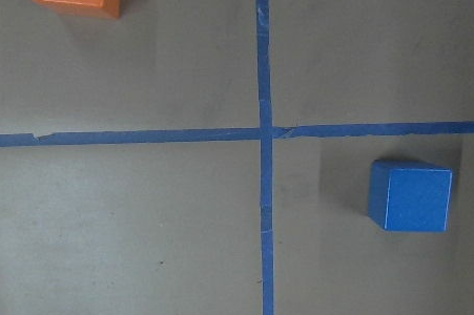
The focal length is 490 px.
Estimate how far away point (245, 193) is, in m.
0.42
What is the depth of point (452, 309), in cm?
44.9
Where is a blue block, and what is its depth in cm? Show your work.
Pixel: (410, 190)
Opposite edges: (369, 193), (448, 199)
Apparent size = sqrt((448 - 369)**2 + (199 - 193)**2) = 79 px
Real size ~ 6.4 cm
Depth = focal length * real size / apparent size = 490 * 6.4 / 79 = 39.7 cm
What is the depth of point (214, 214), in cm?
41.9
